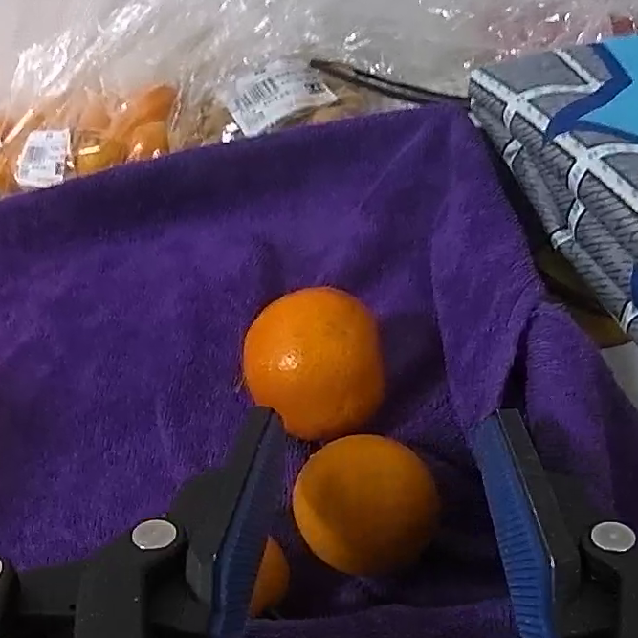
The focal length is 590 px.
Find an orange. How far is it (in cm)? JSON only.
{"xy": [311, 350], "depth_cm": 14.9}
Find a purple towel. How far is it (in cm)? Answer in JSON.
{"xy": [93, 307], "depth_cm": 23.5}
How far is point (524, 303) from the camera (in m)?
0.151
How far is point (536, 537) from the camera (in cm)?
7.7
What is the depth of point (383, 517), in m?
0.120
